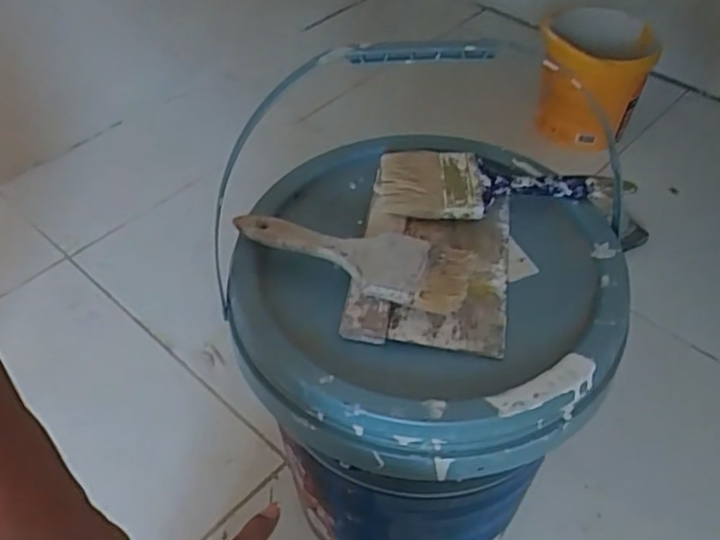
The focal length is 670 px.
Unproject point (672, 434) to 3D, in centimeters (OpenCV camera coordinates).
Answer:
(41.6, 21.9, 89.5)

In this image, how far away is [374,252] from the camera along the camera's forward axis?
1.651 feet

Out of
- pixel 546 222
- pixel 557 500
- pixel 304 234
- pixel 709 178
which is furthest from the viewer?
pixel 709 178

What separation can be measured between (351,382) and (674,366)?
72.9 cm

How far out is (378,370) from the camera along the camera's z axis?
0.47 metres

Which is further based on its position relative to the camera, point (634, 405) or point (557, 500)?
point (634, 405)

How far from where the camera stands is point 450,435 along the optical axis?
0.43 m

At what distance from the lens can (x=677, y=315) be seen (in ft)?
5.43

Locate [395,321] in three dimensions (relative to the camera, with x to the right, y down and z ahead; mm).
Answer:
(26, 38, 490)

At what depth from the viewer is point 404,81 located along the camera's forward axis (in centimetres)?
130.2

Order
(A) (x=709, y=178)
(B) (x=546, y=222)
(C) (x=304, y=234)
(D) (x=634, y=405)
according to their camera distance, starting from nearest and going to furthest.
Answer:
1. (C) (x=304, y=234)
2. (B) (x=546, y=222)
3. (D) (x=634, y=405)
4. (A) (x=709, y=178)

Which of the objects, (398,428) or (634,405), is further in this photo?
(634,405)

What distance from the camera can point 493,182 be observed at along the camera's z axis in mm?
574

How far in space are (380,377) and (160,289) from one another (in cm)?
75.4

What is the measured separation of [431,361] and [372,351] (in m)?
0.04

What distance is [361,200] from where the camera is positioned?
596 mm

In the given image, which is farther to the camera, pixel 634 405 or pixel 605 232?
pixel 634 405

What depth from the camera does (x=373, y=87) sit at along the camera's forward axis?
1.37 m

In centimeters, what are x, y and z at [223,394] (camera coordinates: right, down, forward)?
(-18.3, 16.7, 90.1)

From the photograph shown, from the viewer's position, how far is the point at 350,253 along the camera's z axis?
50.4 centimetres

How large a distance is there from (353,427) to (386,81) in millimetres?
1015

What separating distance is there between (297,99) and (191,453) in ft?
2.55

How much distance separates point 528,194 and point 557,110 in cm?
75.3
